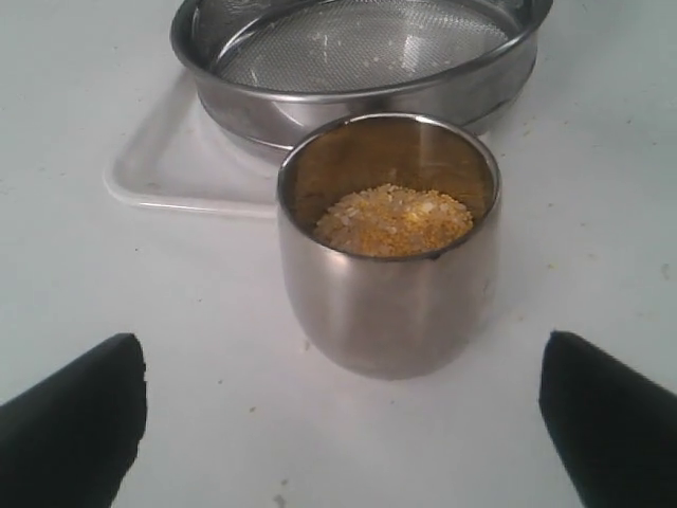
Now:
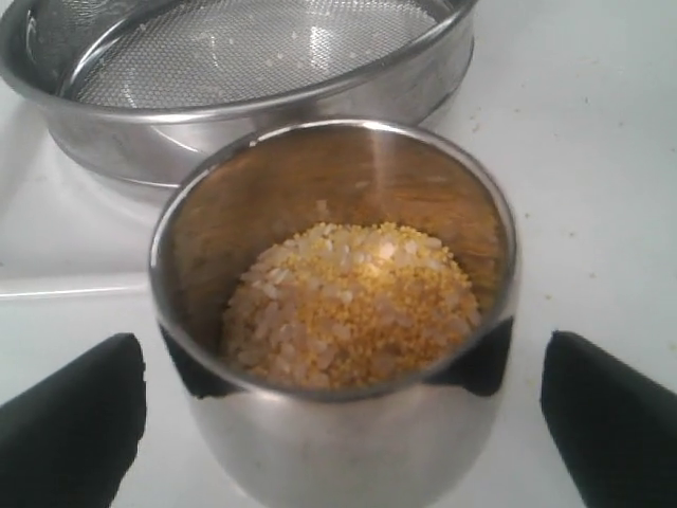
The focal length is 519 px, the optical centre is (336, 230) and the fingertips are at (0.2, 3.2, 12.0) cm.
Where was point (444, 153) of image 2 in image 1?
[468, 143]
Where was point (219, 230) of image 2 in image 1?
[321, 177]
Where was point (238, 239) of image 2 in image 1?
[331, 185]
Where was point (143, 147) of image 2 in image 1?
[264, 117]
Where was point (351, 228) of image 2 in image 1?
[408, 190]
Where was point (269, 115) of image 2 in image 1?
[359, 104]
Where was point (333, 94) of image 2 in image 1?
[408, 93]
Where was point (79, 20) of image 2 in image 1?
[227, 14]
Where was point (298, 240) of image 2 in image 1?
[370, 192]
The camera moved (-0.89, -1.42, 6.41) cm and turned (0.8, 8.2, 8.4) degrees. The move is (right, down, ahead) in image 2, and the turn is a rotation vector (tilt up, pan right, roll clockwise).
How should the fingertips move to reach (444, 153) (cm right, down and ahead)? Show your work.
In image 1: (468, 143)
Lens distortion: small
Corrected for the turn = (468, 143) rotated by (-0.8, -8.2, -8.4) degrees = (378, 140)
Parallax in x = 378 - 444 = -66 px
Pixels from centre = 378 - 336 = 42 px
Depth = (focal length * move right - pixels from centre * move ahead) / parallax = (519 * (-0.89) - 42 * 6.41) / (-66) = (-461.91 - 269.22) / (-66) = -731.13 / (-66) = 11.1 cm
Right of the camera = (x - centre x) * depth / focal length = (444 - 336) * 11.1 / 519 = 2.3 cm
Down from the camera = (y - centre y) * depth / focal length = (153 - 230) * 11.1 / 519 = -1.6 cm
From the fingertips = (right, down, depth) - fingertips = (2.3, -1.6, 11.1) - (0.2, 3.2, 12.0) = (2.1, -4.8, -0.9) cm
Between the fingers? no
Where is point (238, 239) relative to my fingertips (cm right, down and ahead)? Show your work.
In image 1: (331, 185)
Lens distortion: small
Corrected for the turn = (331, 185) rotated by (-0.8, -8.2, -8.4) degrees = (250, 198)
Parallax in y = 198 - 239 = -41 px
Pixels from centre = 198 - 230 = -32 px
Depth = (focal length * move down - pixels from centre * move ahead) / parallax = (519 * (-1.42) - (-32) * 6.41) / (-41) = (-736.98 - (-205.12)) / (-41) = -531.86 / (-41) = 13.0 cm
Right of the camera = (x - centre x) * depth / focal length = (238 - 336) * 13.0 / 519 = -2.5 cm
Down from the camera = (y - centre y) * depth / focal length = (239 - 230) * 13.0 / 519 = 0.2 cm
From the fingertips = (right, down, depth) - fingertips = (-2.5, 0.2, 13.0) - (0.2, 3.2, 12.0) = (-2.7, -3.0, 1.0) cm
Between the fingers? no
